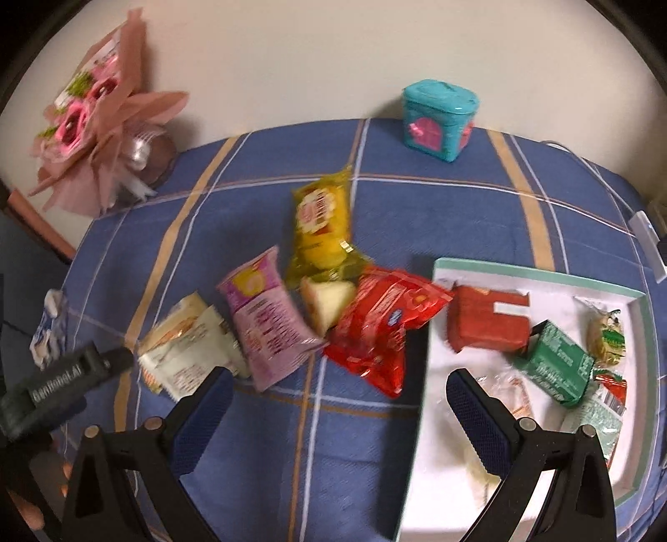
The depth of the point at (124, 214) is 0.360 meters.
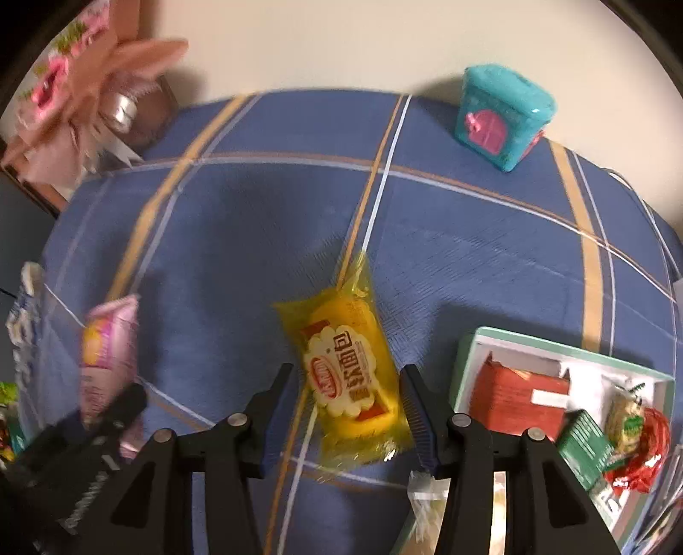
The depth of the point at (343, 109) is 0.241 meters.
